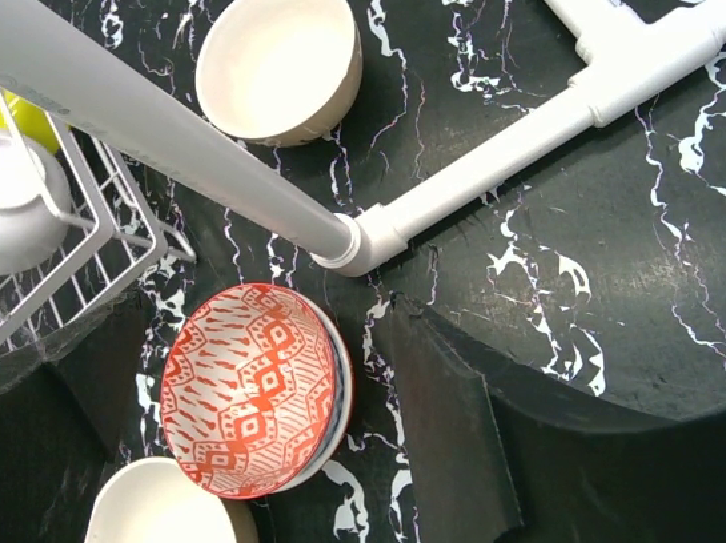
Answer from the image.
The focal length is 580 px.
Side offset from my fingertips to the red bowl at <247, 401>? Left 0.8 in.
Along the gripper's forward direction, how far do the fingertips have left to the red bowl at <247, 401>? 3.0 in.
Along the approach direction, how far is the tan bowl at <281, 48> past the fingertips? 11.0 in.
